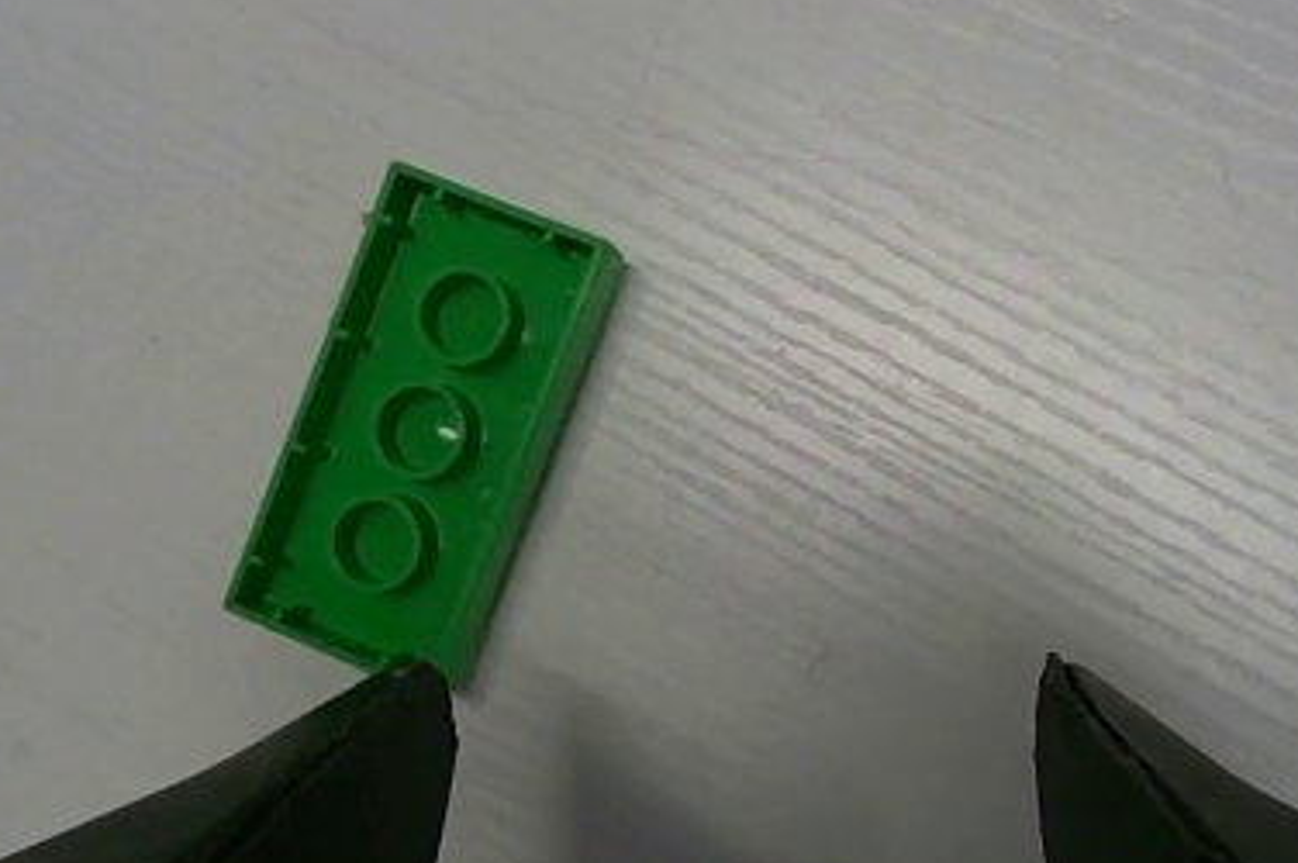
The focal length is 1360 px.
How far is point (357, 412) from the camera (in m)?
0.182
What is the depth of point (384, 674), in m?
0.139
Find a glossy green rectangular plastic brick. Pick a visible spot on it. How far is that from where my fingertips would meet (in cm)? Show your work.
Where the fingertips would meet: at (741, 696), depth ≈ 14.9 cm
Glossy green rectangular plastic brick: at (471, 315), depth ≈ 18.0 cm
Ahead = object depth − fingertip depth = 18.0 − 14.9 = 3.1 cm
Right of the fingertips ≈ -3.7 cm
Down from the fingertips ≈ -4.7 cm
Distance = √(ahead² + right² + down²) = √(3.1² + (-3.7)² + (-4.7)²) = 6.7 cm
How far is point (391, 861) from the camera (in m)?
0.128
